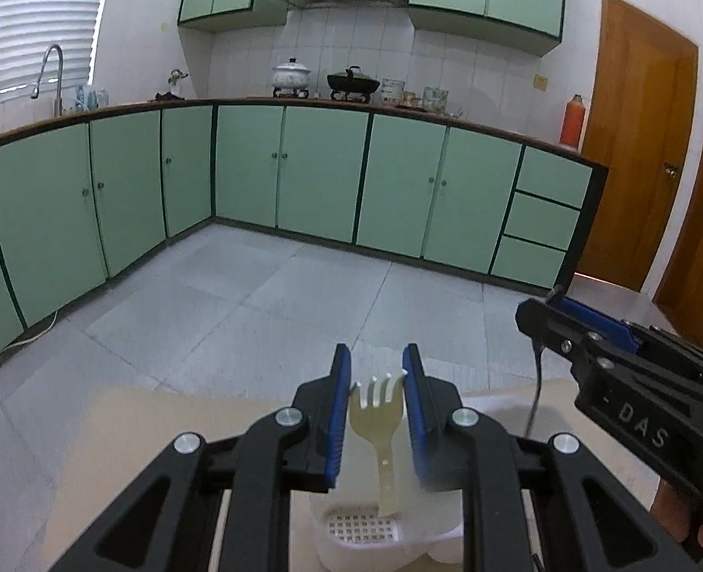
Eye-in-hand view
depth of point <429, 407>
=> approximately 0.08 meters
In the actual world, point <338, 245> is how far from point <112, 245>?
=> approximately 1.20 meters
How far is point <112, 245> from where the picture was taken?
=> approximately 1.21 meters
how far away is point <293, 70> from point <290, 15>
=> approximately 0.65 meters
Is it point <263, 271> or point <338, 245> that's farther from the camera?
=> point <338, 245>
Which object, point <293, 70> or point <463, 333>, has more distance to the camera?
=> point <293, 70>
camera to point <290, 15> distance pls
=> approximately 1.73 meters
